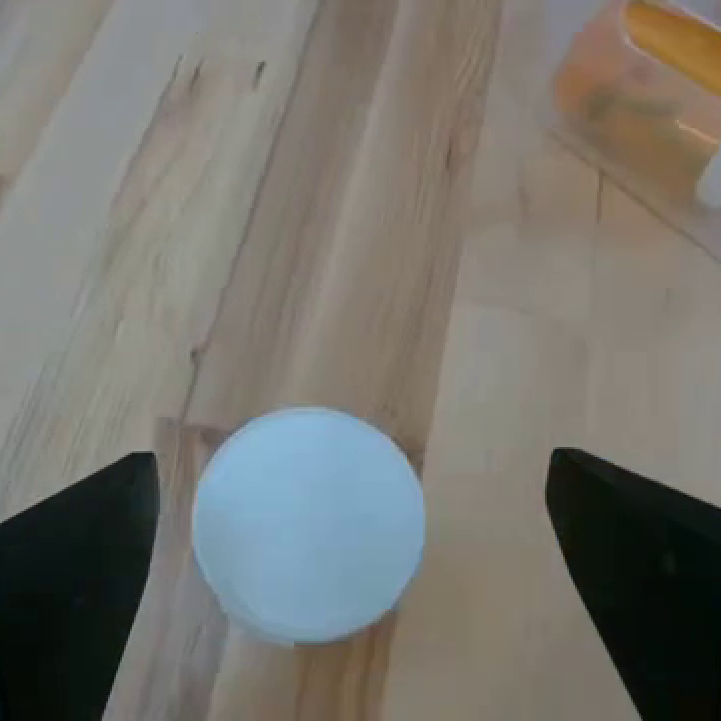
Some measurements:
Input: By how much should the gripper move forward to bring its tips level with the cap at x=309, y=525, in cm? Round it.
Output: 1 cm
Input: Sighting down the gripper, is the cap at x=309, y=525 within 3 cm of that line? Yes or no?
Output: yes
